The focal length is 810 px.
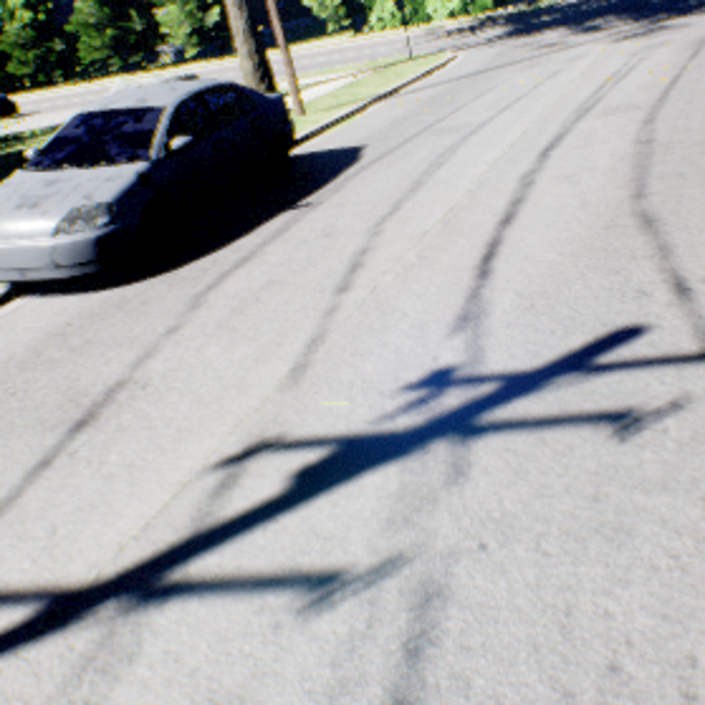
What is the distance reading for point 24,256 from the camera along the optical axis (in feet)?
27.8

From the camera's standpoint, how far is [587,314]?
5449 mm

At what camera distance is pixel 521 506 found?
12.7 feet

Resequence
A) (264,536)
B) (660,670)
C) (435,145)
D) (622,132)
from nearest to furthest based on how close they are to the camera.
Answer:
(660,670), (264,536), (622,132), (435,145)

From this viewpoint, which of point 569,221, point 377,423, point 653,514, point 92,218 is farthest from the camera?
point 92,218

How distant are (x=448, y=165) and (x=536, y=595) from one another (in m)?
7.66

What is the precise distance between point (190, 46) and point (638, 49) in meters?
30.7

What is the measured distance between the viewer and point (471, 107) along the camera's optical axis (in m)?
13.7

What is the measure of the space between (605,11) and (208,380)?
24.1 meters

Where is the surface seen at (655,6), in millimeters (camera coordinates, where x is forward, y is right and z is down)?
(23195, 9549, -10913)

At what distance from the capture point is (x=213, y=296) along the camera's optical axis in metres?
7.65

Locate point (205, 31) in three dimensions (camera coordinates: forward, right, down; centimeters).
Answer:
(4180, -758, -1698)

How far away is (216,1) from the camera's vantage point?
4018 centimetres

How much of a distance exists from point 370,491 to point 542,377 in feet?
4.29

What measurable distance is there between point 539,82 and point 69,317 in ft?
33.5

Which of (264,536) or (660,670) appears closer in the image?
(660,670)

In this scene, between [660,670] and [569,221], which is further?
[569,221]

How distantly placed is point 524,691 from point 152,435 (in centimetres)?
318

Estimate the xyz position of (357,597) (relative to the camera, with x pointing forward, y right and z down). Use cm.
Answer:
(364, 5, 100)

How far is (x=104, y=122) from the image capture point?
9596 millimetres

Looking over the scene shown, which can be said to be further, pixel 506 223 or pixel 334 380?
pixel 506 223

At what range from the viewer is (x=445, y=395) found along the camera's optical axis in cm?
497

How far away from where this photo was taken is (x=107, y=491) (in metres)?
4.99
